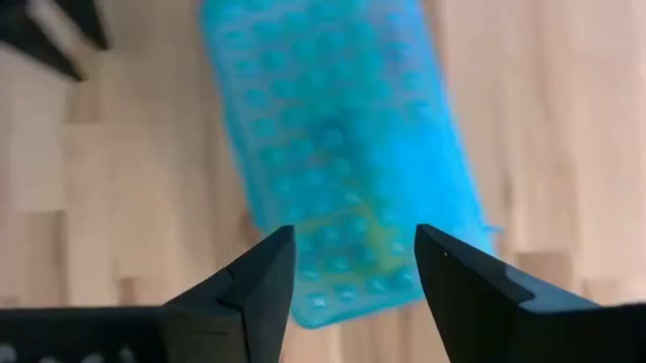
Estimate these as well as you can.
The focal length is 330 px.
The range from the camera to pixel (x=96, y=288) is 0.263 metres.
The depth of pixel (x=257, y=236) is 0.252 metres.
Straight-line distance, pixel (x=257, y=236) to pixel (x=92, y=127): 0.163 metres.
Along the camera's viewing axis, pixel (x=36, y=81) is 0.267 metres out.
